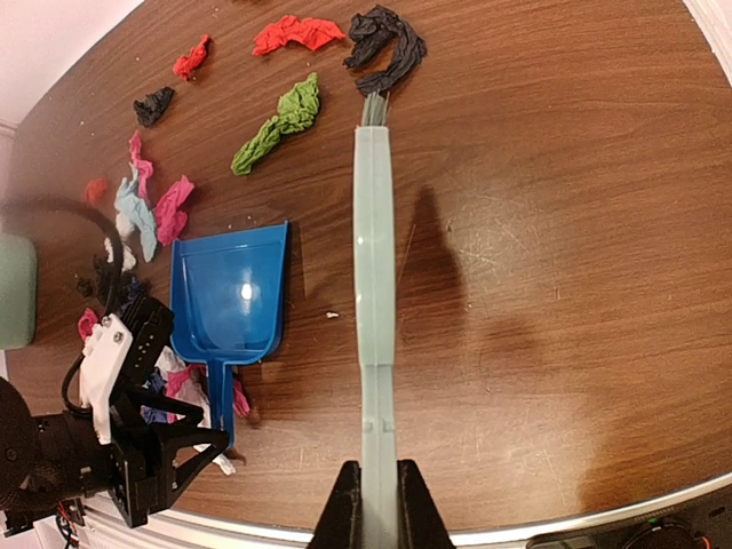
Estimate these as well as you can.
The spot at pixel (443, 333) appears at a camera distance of 26 cm.
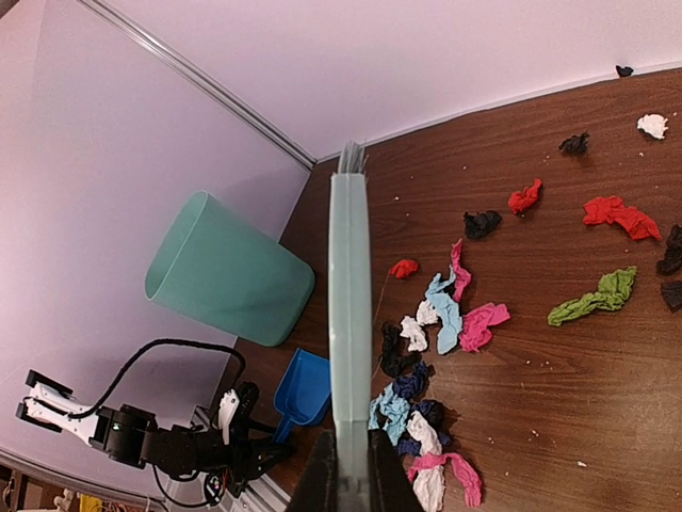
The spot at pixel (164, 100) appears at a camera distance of 76 cm.
